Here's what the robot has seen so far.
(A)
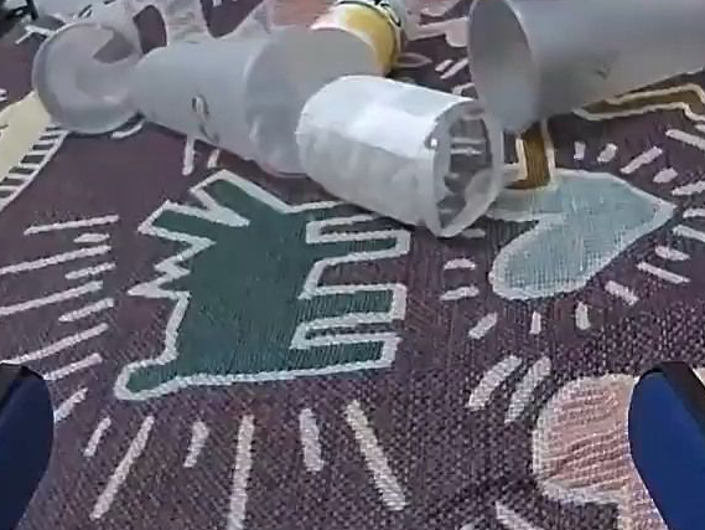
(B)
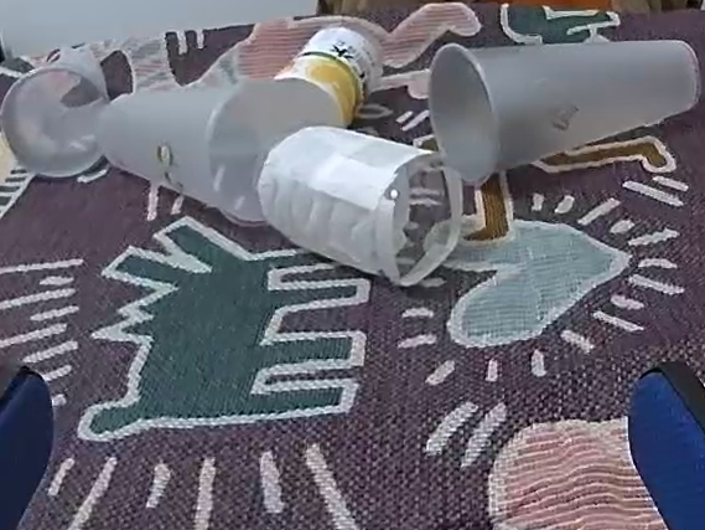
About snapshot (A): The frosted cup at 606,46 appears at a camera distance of 43.0 centimeters.
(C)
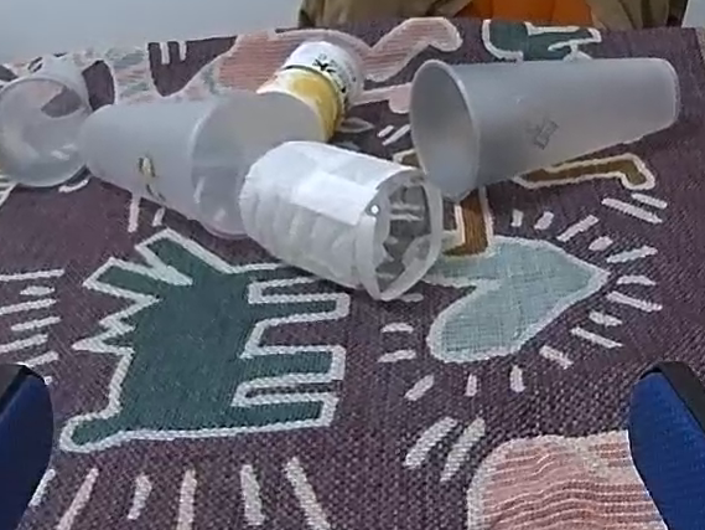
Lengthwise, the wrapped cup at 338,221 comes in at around 11.3 centimeters.
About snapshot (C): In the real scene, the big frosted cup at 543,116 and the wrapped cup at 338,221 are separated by 15.8 centimeters, point to point.
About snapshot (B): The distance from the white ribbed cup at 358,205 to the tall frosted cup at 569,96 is 16.5 centimeters.
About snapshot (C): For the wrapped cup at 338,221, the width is 6.8 centimeters.
